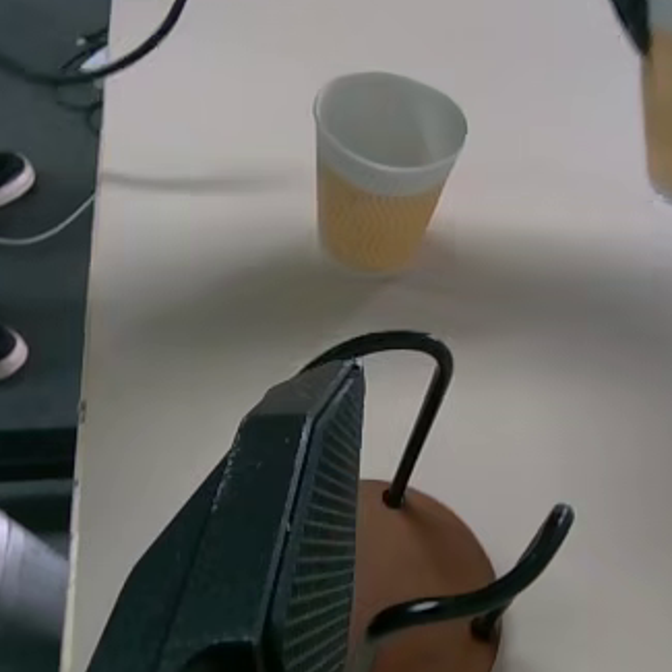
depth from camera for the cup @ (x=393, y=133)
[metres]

0.408

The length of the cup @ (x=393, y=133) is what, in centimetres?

9.9

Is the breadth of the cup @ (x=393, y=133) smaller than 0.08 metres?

Yes

